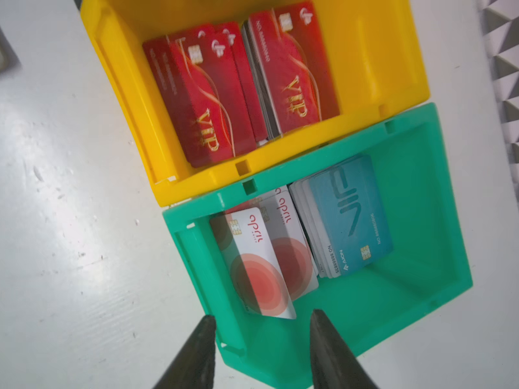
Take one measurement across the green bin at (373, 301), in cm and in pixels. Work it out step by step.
True span ~ 18.2 cm
Edges: (205, 311), (455, 208)
Apparent span = sqrt((455 - 205)**2 + (311 - 208)**2) = 270 px
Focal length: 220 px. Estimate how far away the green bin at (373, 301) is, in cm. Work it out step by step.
Distance from the camera = focal length * true span / apparent span = 220 * 18.2 / 270 = 14.8 cm
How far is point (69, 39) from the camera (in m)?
0.163
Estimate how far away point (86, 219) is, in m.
0.170
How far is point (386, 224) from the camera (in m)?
0.195
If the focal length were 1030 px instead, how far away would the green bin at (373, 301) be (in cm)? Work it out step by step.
Distance from the camera = focal length * true span / apparent span = 1030 * 18.2 / 270 = 69.4 cm
